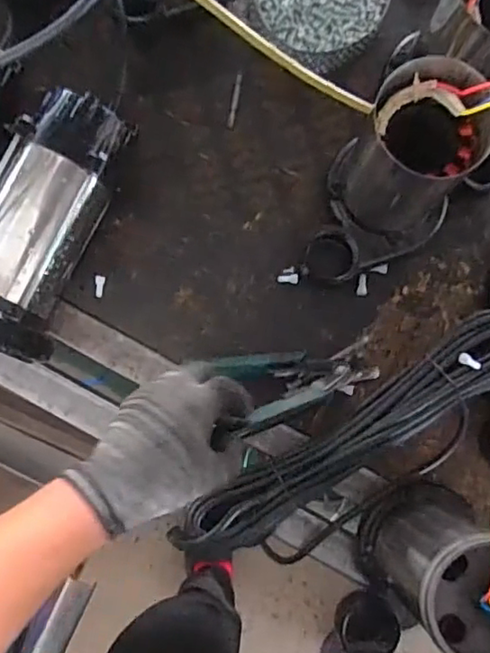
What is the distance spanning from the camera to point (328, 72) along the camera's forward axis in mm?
623

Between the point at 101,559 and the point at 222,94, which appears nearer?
the point at 222,94

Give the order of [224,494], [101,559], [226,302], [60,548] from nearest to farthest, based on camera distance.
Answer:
[60,548] < [224,494] < [226,302] < [101,559]

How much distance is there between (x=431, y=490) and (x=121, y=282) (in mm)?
362

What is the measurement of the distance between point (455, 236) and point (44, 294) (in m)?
0.408

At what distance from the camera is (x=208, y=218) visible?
0.615 m

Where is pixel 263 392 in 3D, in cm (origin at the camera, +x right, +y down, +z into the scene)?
(1.8, 6.6, 58.9)

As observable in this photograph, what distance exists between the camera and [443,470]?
59.0 cm

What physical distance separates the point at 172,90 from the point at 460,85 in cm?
28.9

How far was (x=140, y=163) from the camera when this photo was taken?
61.7 cm

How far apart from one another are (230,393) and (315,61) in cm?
36.0

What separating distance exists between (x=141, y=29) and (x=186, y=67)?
0.054m

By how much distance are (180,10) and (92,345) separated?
341 millimetres

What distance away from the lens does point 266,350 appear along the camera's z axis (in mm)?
598

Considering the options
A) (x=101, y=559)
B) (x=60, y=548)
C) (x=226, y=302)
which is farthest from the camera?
(x=101, y=559)

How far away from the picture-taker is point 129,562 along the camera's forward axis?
1.273 meters

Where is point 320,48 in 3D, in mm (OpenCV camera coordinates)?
(75, -277, 617)

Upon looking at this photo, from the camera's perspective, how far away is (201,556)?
49.32 inches

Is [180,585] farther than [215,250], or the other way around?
[180,585]

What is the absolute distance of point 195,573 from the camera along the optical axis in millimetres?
1201

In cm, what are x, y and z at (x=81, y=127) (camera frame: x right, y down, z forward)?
(-14.3, -17.3, 53.2)

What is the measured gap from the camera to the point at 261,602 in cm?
135.3

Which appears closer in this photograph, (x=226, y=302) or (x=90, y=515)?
(x=90, y=515)
